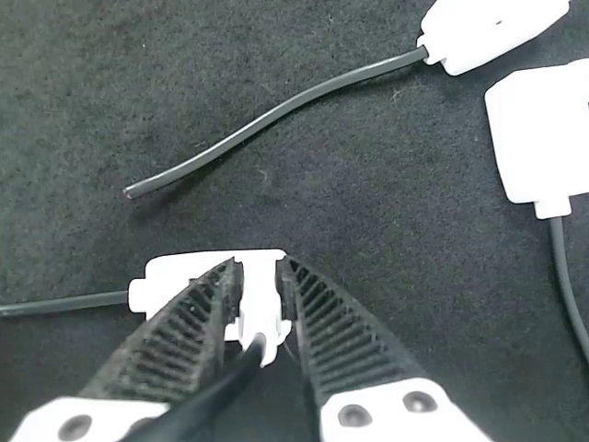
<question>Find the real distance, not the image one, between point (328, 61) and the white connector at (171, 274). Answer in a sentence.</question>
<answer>distance from point (328, 61) to the white connector at (171, 274) is roughly 10.2 centimetres</answer>
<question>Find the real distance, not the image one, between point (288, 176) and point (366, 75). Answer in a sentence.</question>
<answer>distance from point (288, 176) to point (366, 75) is roughly 5.0 centimetres</answer>
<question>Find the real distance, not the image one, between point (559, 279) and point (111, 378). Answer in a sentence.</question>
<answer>distance from point (559, 279) to point (111, 378) is roughly 16.4 centimetres</answer>
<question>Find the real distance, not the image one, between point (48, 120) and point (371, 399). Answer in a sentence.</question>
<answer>distance from point (48, 120) to point (371, 399) is roughly 15.1 centimetres</answer>
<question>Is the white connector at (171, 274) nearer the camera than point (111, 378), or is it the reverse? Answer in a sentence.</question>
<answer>Weighing the white connector at (171, 274) against point (111, 378) for camera distance, the nearer is point (111, 378).</answer>
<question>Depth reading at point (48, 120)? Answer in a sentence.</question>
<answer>Point (48, 120) lies at roughly 15.9 centimetres from the camera.</answer>
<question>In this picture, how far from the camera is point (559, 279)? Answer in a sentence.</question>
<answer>From the viewpoint of this photo, point (559, 279) is 16.6 centimetres away.</answer>
